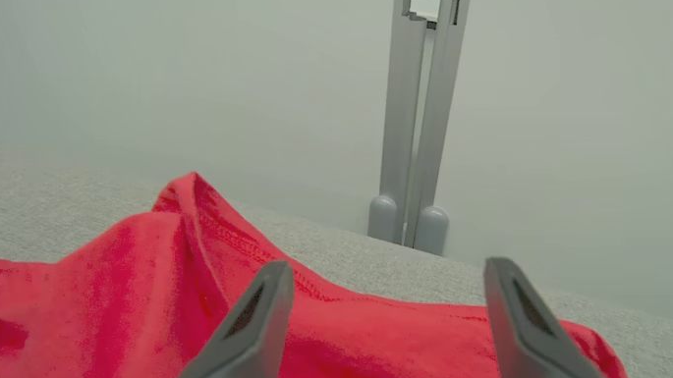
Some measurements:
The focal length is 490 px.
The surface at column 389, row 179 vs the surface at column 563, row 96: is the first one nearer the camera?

no

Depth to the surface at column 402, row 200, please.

around 66.5 centimeters

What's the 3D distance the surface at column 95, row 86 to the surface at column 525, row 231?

around 68.1 centimeters

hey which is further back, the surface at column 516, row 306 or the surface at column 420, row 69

the surface at column 420, row 69

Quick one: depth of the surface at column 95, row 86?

around 79.6 centimeters

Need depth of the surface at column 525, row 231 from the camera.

around 61.0 centimeters

